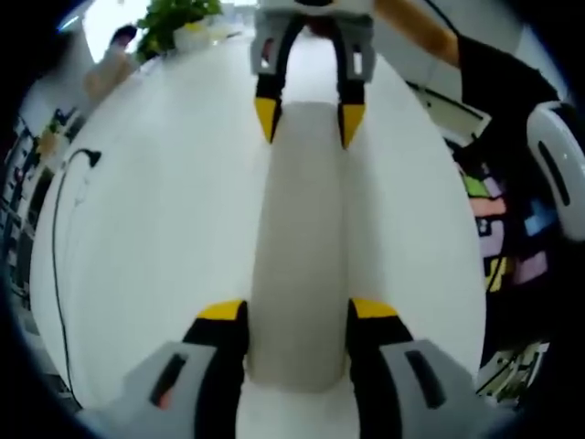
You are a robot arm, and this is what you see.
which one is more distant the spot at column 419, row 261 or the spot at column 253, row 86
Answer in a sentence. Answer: Seen from the camera, of the spot at column 419, row 261 and the spot at column 253, row 86 the further one is the spot at column 253, row 86.
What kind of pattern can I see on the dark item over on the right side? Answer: It has blocky patches in several colors, including pink, yellow and blue.
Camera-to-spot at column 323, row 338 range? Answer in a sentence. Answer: Relative to the camera, the spot at column 323, row 338 sits at a depth of 82 mm.
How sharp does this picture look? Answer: Rather soft and blurry.
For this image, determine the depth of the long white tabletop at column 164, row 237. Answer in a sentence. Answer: The estimated depth of the long white tabletop at column 164, row 237 from the camera is 140 mm.
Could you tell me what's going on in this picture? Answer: Two grippers with yellow tips are at opposite ends of a long, pale object above a white table. A person's arm reaches in from the upper right, and there's a green plant at the far end of the table.
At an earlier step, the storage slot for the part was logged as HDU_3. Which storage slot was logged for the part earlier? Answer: The part's storage slot was logged as HDU_3.
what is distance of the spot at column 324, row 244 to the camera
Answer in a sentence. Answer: The camera depth at the spot at column 324, row 244 is 104 mm.
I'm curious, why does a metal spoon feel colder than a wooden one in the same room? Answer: Metal conducts heat away from your hand faster than wood does.
